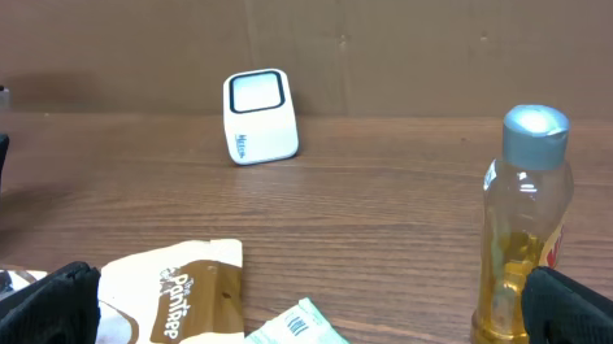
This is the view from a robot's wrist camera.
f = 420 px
Q: Depth estimate for the barcode, please. (Unit: centimetres)
A: 28.7 centimetres.
Q: Which direction and how far sideways to align the fingertips with the barcode? (Unit: centimetres)
A: 1.7 centimetres to the left.
Q: tell me up or down in the wrist image to point at the barcode
A: Down.
